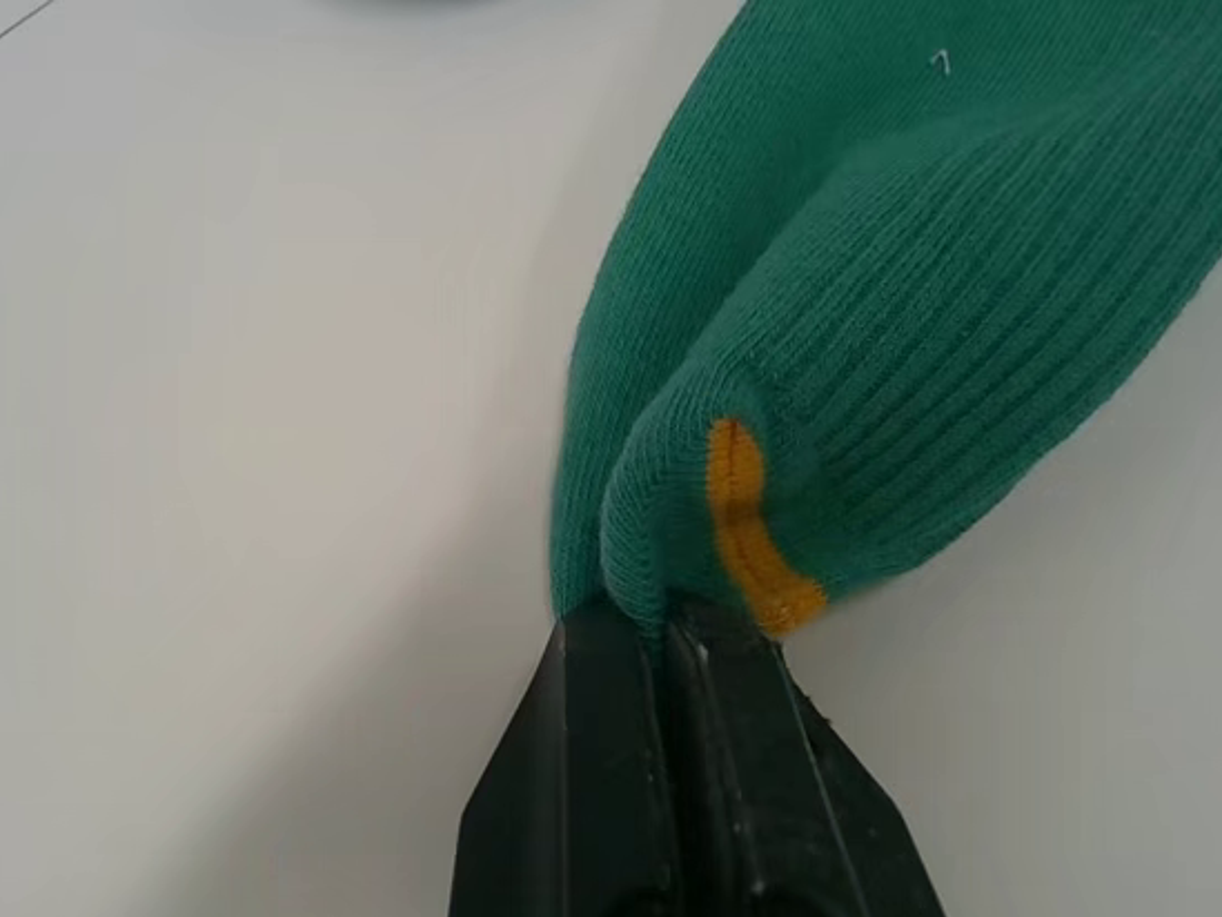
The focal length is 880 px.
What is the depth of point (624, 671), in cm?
7.6
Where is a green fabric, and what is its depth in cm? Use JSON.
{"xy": [922, 221], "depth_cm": 8.8}
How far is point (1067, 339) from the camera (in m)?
0.09
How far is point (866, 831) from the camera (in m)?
0.06
